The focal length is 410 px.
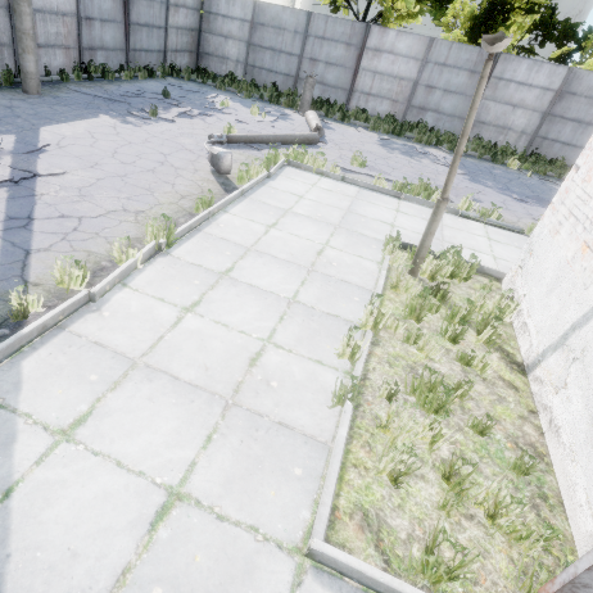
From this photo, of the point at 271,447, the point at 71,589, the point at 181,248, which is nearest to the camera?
the point at 71,589

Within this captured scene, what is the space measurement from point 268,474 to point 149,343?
1.82 meters

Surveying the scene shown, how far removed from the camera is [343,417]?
3792 millimetres

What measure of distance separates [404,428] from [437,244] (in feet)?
17.5

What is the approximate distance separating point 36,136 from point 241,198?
4820 mm

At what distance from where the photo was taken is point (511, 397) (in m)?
4.90

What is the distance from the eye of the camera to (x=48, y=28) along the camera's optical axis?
12812mm

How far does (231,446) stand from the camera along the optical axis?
340cm

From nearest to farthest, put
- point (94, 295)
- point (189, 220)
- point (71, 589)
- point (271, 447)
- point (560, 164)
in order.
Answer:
point (71, 589)
point (271, 447)
point (94, 295)
point (189, 220)
point (560, 164)

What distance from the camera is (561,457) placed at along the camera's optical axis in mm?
4105

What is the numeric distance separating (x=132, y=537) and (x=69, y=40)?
1691 centimetres

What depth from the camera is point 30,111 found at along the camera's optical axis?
9852 millimetres

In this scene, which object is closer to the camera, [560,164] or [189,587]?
[189,587]

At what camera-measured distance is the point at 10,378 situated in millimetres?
3356

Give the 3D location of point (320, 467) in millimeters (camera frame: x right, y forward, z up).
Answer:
(182, 3457, -1428)

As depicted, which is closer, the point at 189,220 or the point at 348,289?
the point at 348,289

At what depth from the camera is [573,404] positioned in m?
4.24

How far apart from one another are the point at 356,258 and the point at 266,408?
3.80m

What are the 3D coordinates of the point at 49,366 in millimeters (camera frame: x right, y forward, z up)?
(-2280, 3564, -643)

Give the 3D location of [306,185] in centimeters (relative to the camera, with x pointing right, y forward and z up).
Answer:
(18, 968, 260)

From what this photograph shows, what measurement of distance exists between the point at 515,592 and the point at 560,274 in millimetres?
3843

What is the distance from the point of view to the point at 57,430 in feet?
10.1
